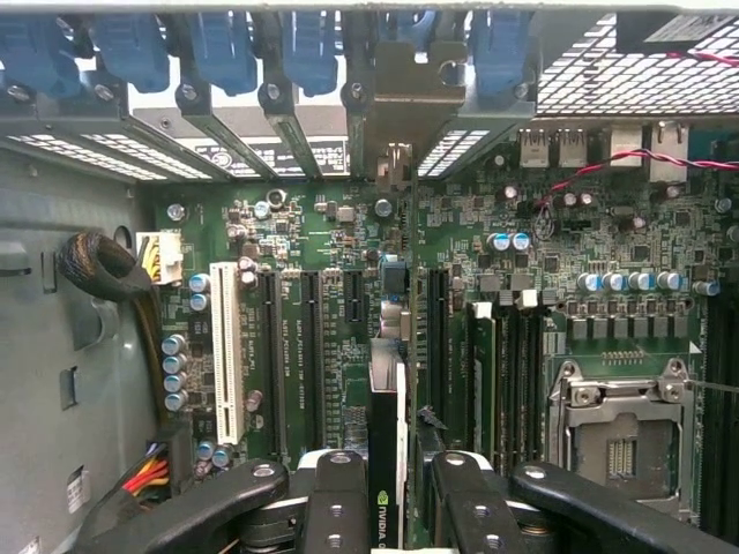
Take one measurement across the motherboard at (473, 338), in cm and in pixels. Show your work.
Actual size ≈ 27.2 cm
Edge pixels: (163, 365), (706, 319)
Size in the image = sqrt((706 - 163)^2 + (365 - 319)^2) = 545 px
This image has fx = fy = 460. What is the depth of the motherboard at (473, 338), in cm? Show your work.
Distance from the camera = focal length * actual size / size in the image = 460 * 27.2 / 545 = 23.0 cm
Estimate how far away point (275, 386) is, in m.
0.22
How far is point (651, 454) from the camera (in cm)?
23.2
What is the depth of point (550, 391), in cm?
22.9
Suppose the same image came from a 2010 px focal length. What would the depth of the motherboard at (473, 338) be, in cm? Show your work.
Distance from the camera = focal length * actual size / size in the image = 2010 * 27.2 / 545 = 100.3 cm
